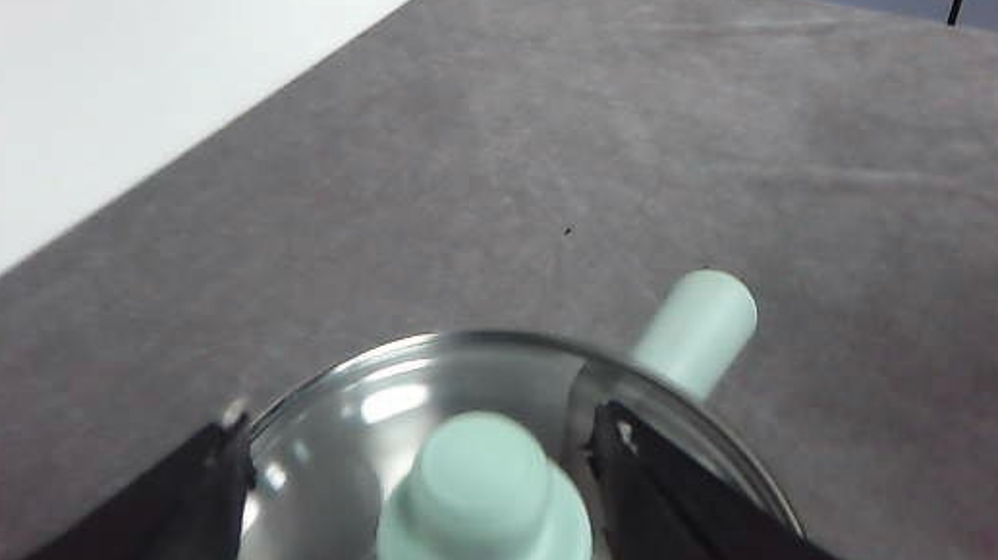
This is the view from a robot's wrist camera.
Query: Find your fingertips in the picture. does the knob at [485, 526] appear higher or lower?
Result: lower
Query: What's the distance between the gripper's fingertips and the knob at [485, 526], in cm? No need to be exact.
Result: 8 cm
